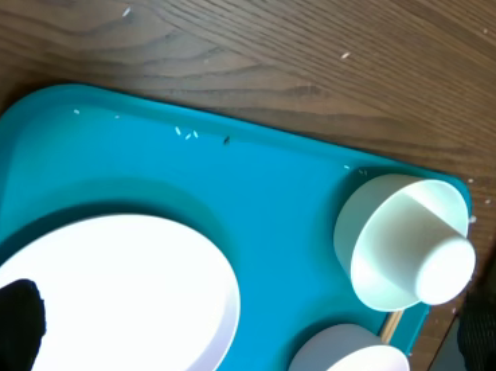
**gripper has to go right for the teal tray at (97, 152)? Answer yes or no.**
no

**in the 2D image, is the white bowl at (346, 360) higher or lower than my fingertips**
lower

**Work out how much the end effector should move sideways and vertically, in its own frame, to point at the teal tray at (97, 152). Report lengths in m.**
left by 0.100, down by 0.054

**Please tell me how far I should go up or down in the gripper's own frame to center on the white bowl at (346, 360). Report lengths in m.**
down by 0.256

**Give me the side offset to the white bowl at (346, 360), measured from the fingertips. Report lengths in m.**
right by 0.081

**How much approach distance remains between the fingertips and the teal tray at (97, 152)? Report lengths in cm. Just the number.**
18.2

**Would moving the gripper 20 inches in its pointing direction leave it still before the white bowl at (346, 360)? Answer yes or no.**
no

